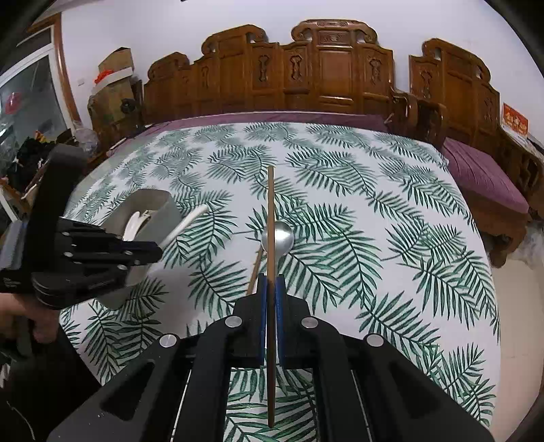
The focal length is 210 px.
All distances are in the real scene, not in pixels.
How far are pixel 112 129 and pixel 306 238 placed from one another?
2.068 metres

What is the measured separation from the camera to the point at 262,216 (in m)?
0.325

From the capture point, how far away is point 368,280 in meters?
0.227

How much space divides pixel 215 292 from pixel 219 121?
1228 mm

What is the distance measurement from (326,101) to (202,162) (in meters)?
0.959

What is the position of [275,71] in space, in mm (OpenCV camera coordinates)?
(33, -1007, 1058)

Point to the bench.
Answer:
(325, 68)

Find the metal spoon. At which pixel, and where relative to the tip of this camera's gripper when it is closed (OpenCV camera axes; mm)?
(282, 238), offset (14, -25, 138)

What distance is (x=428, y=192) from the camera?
328 millimetres

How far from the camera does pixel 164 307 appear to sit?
22.8cm

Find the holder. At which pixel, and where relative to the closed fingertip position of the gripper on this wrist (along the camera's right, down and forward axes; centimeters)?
(163,210), offset (-16.4, -6.5, 16.0)

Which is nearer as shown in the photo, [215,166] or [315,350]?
[315,350]

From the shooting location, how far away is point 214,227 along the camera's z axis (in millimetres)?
322

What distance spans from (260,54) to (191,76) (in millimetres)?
609

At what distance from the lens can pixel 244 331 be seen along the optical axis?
0.077 metres

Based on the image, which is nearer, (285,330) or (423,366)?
(285,330)

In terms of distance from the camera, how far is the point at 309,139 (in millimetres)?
522

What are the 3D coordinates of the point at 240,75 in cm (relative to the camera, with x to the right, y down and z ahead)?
(-20.6, -105.3, 114.5)

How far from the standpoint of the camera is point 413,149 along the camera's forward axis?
46.0 cm

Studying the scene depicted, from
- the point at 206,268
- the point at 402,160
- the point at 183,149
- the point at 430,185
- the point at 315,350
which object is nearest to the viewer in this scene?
the point at 315,350

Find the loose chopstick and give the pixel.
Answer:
[255,272]
